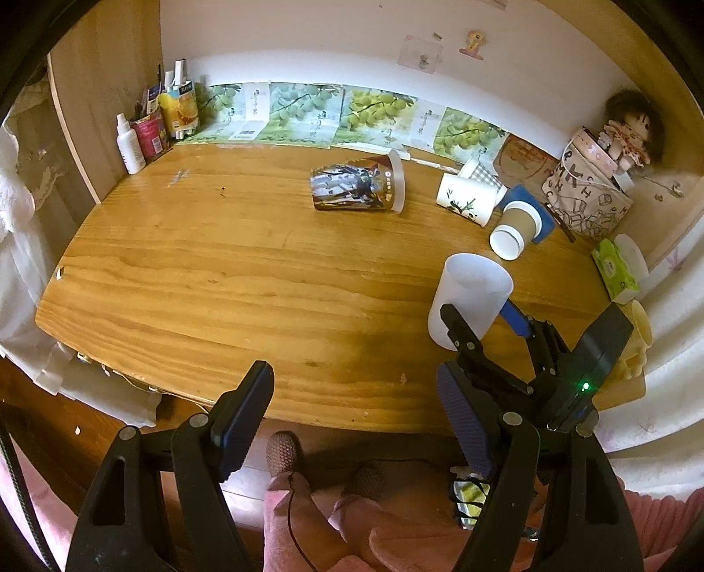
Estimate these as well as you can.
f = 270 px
### Estimate the extra distance from the camera to the checked cup at pixel (481, 170) compared with the printed cup at pixel (357, 186).
A. 3.7 centimetres
B. 7.0 centimetres
C. 13.5 centimetres
B.

### So how far away from us is the brown sleeved cup at pixel (514, 229) in this picture?
A. 32.3 centimetres
B. 53.7 centimetres
C. 89.4 centimetres
D. 19.4 centimetres
A.

### Can you tell how far the panda cup at pixel (466, 204) is from the camera?
A. 35.5 centimetres
B. 21.7 centimetres
A.

### distance the printed cup at pixel (357, 186) and the checked cup at pixel (481, 170)
A. 36.1 centimetres
B. 23.3 centimetres
C. 9.7 centimetres
D. 15.0 centimetres
B.

### pixel (460, 421) vs pixel (269, 144), which is further away
A. pixel (269, 144)
B. pixel (460, 421)
A.

### Taking 70 centimetres as the threshold, is pixel (247, 202) beyond it from the camera?
A. No
B. Yes
A.

### Is it more than 88 centimetres from the camera to pixel (275, 176)?
A. Yes
B. No
B.

### Depth of pixel (491, 135) from the viewer?
A. 45.4 centimetres
B. 22.4 centimetres
A.

